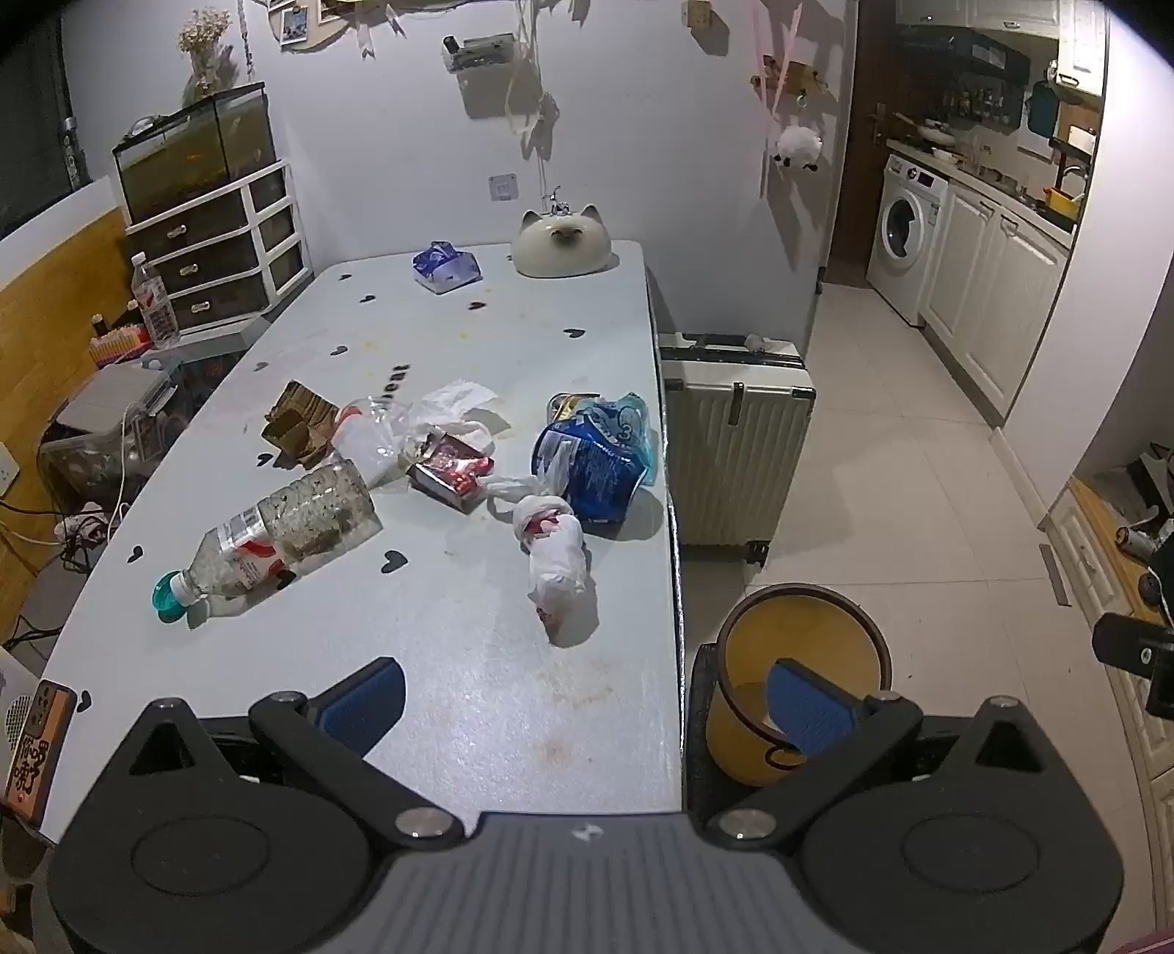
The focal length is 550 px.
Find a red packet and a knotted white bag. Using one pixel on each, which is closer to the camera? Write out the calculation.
Red packet: at (452, 474), depth ≈ 51.8 cm
Knotted white bag: at (555, 551), depth ≈ 42.6 cm
Compare the depths: 42.6 < 51.8
Closer: knotted white bag
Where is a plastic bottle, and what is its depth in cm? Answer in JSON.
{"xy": [279, 540], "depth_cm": 45.2}
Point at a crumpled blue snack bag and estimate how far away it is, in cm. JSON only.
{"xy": [595, 463], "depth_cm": 47.6}
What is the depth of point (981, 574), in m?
1.323
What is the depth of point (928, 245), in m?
1.948
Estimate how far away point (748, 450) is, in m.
1.124
